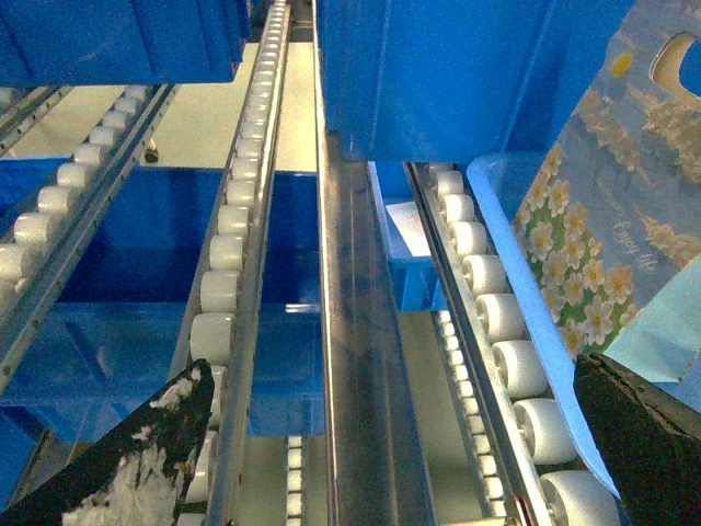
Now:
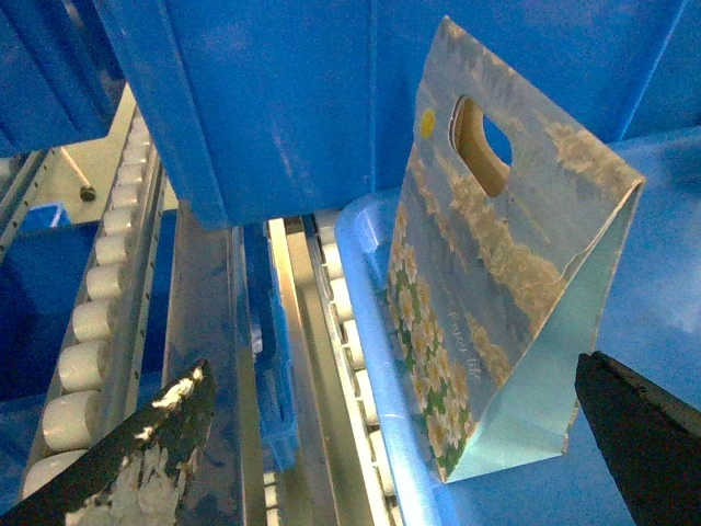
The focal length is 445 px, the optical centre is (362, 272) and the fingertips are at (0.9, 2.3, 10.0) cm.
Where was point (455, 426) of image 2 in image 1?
[602, 325]
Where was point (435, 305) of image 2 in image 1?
[595, 223]
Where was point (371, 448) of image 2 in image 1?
[496, 356]
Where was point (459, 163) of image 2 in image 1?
[661, 91]
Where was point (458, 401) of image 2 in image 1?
[613, 300]
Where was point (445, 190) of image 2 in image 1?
[637, 117]
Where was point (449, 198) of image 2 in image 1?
[642, 123]
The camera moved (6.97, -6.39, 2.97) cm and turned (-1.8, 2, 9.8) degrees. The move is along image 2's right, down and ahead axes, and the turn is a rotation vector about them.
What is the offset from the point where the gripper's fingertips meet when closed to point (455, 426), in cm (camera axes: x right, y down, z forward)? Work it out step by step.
In image 1: (602, 325)
Lens distortion: small
Without the rotation = (602, 325) rotated by (1.8, -2, -9.8) degrees = (586, 271)
Parallax in y = 271 - 426 = -155 px
Pixels from centre = 271 - 272 = -1 px
Depth = (focal length * move down - pixels from centre * move ahead) / parallax = (445 * (-6.39) - (-1) * 2.97) / (-155) = (-2843.55 - (-2.97)) / (-155) = -2840.58 / (-155) = 18.3 cm
Right of the camera = (x - centre x) * depth / focal length = (455 - 362) * 18.3 / 445 = 3.8 cm
Down from the camera = (y - centre y) * depth / focal length = (426 - 272) * 18.3 / 445 = 6.3 cm
Offset = (right, down, depth) - fingertips = (3.8, 6.3, 18.3) - (0.9, 2.3, 10.0) = (2.9, 4.0, 8.3) cm
If I closed now, would that point be between the fingertips? no
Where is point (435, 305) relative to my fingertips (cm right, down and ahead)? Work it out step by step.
In image 1: (595, 223)
Lens distortion: small
Without the rotation = (595, 223) rotated by (1.8, -2, -9.8) degrees = (564, 173)
Parallax in y = 173 - 305 = -132 px
Pixels from centre = 173 - 272 = -99 px
Depth = (focal length * move down - pixels from centre * move ahead) / parallax = (445 * (-6.39) - (-99) * 2.97) / (-132) = (-2843.55 - (-294.03)) / (-132) = -2549.52 / (-132) = 19.3 cm
Right of the camera = (x - centre x) * depth / focal length = (435 - 362) * 19.3 / 445 = 3.2 cm
Down from the camera = (y - centre y) * depth / focal length = (305 - 272) * 19.3 / 445 = 1.4 cm
Offset = (right, down, depth) - fingertips = (3.2, 1.4, 19.3) - (0.9, 2.3, 10.0) = (2.3, -0.9, 9.3) cm
If I closed now, would that point be between the fingertips? no
